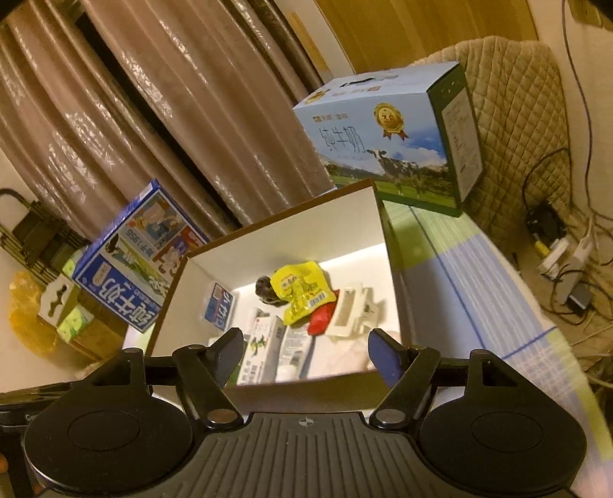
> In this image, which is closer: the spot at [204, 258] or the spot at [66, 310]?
spot at [204, 258]
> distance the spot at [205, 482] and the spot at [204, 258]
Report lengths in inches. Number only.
19
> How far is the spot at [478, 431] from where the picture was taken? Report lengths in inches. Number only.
2
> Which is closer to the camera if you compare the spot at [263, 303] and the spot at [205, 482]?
spot at [205, 482]
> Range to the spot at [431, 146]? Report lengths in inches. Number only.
13
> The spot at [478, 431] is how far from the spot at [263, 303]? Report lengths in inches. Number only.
17
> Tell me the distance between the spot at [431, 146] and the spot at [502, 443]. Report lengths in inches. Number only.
14
